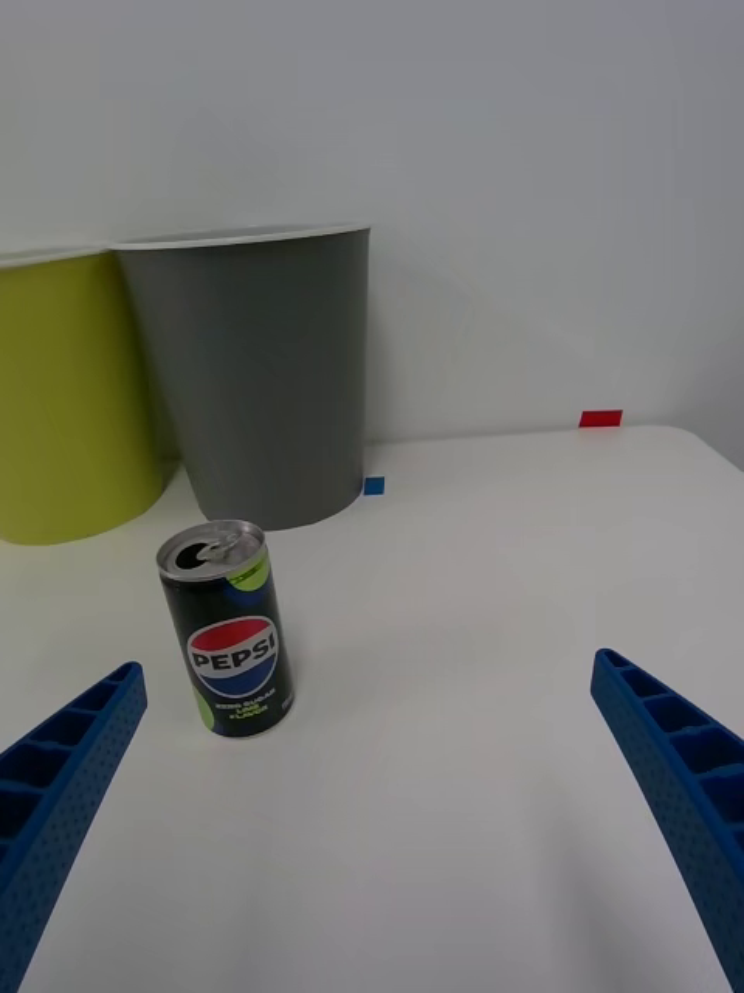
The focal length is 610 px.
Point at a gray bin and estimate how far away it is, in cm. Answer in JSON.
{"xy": [259, 366], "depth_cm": 44.2}
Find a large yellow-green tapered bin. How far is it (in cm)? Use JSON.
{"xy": [76, 422], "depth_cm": 48.9}
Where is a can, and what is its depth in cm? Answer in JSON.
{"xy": [220, 595], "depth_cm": 27.5}
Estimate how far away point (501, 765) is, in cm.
29.0
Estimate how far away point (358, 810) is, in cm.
27.5
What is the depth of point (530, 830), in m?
0.259
